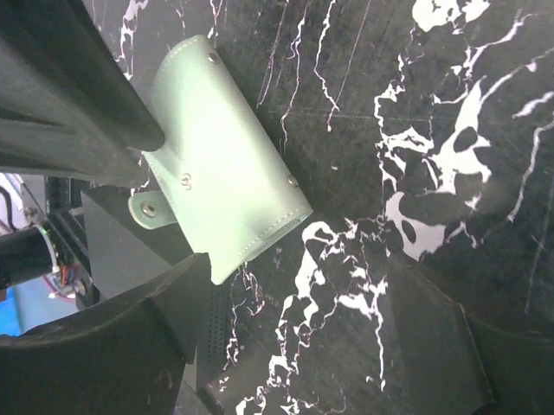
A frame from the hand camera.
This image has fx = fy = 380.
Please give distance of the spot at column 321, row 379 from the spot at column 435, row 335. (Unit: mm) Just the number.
146
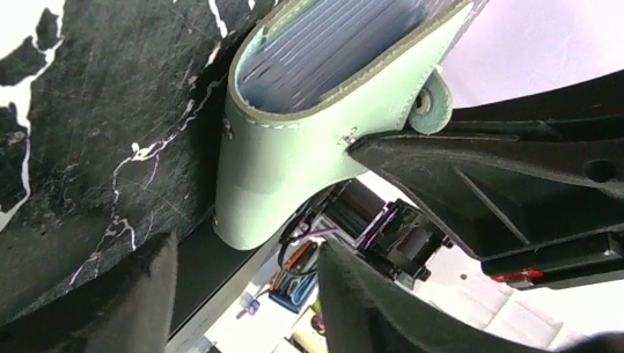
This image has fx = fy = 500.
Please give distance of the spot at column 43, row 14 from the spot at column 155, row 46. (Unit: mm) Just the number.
29
